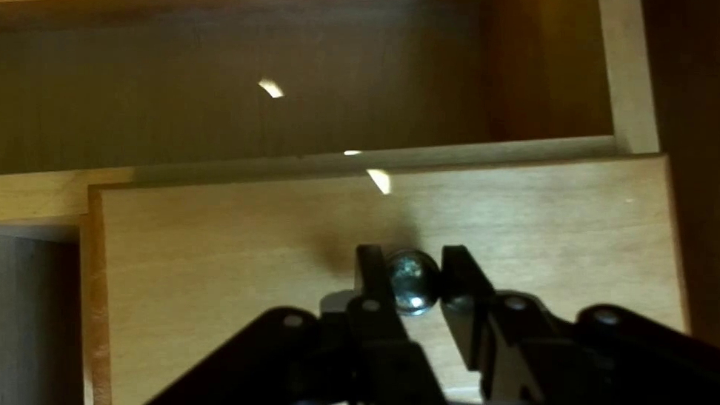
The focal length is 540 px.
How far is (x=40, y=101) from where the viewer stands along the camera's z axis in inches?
13.71

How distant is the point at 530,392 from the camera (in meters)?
0.100

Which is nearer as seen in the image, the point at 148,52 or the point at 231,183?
the point at 231,183

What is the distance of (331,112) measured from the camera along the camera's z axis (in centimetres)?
36.5

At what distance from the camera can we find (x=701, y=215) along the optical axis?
33.6cm

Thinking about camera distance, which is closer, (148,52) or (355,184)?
(355,184)

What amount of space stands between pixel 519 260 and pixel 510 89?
0.555ft

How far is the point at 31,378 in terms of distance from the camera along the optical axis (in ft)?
0.833

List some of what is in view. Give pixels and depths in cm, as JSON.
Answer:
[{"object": "small round knob", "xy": [412, 286], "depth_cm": 17.5}]

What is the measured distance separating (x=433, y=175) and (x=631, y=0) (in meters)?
0.113

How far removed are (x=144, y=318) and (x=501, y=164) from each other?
0.140 metres

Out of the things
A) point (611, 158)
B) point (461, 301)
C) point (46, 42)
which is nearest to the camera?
point (461, 301)

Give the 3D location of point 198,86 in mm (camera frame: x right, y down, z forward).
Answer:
(-109, -78, 360)

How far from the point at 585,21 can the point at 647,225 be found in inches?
3.65

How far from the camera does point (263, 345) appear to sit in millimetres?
108

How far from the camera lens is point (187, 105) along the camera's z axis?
35.7 centimetres

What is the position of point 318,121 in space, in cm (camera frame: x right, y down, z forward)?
(-2.8, -5.4, 36.3)

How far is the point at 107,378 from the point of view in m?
0.178
